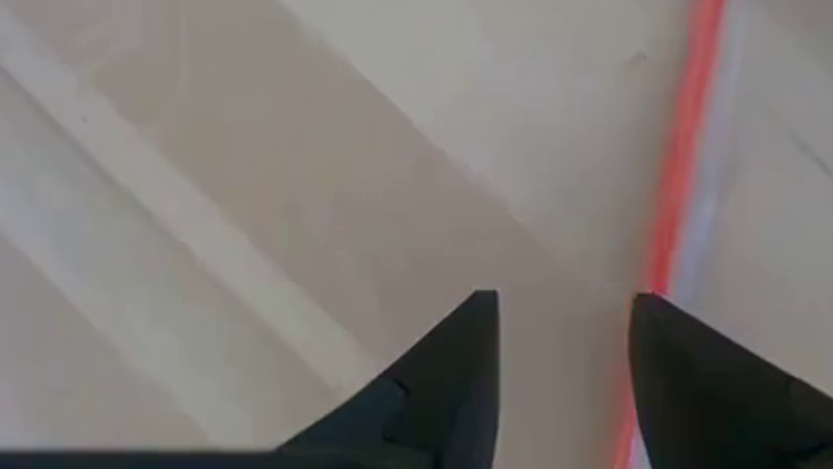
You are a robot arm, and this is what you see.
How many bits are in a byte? Eight bits.
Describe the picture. Two dark gripper fingers reach over a pale surface with a long, thin red strip on the right.
Give the end-effector-frame move to the thin red straw at (688,167), all three parts. Right by 0.026 m, up by 0.021 m, forward by 0.028 m.
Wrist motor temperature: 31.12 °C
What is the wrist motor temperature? The wrist motor temperature is 31.12 °C.
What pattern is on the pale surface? It has broad diagonal bands of lighter and darker beige.
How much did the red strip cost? Can't tell from the photo.
